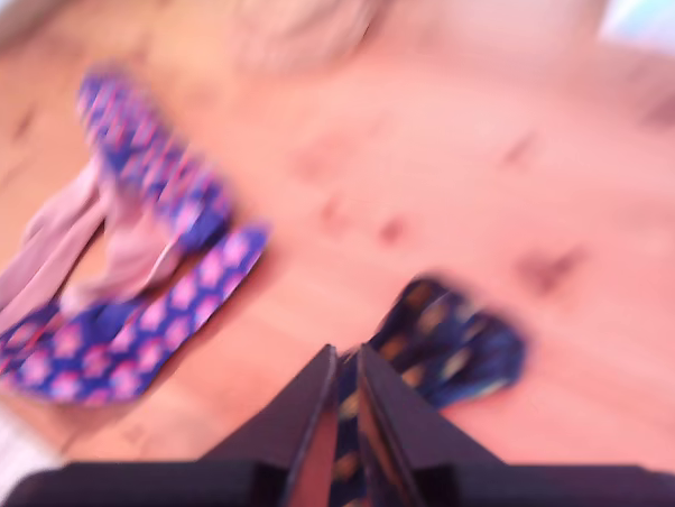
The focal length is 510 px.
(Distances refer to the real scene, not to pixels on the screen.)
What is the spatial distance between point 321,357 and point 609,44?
57.7 centimetres

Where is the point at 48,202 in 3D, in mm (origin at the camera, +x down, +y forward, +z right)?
(-52, 522, -295)

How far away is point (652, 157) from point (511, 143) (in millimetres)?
121

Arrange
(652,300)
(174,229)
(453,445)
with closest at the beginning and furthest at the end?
(453,445) → (652,300) → (174,229)

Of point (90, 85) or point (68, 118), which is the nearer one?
point (90, 85)

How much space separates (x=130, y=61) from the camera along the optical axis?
691mm

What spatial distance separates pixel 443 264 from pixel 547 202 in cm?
11.1

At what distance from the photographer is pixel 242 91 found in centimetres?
61.3

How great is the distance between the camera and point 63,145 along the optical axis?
61.1 centimetres

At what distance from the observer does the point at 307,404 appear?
0.097 metres

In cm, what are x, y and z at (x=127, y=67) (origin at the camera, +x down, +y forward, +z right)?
(-24.8, 68.2, -28.1)

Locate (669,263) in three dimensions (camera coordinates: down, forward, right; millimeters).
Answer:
(8, 401, 262)

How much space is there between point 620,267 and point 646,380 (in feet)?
0.305

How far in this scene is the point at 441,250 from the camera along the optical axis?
44.2 centimetres

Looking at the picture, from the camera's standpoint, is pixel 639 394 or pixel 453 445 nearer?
pixel 453 445

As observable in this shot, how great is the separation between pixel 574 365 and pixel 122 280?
0.381 m

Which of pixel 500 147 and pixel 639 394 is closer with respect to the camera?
pixel 639 394

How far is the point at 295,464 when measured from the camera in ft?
0.257

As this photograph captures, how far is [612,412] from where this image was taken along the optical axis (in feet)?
1.146

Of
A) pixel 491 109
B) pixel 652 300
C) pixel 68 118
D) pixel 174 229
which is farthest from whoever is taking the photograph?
pixel 68 118

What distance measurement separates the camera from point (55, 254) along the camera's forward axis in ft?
1.620

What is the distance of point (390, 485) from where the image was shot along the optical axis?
8.7cm

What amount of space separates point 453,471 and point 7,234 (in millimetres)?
607
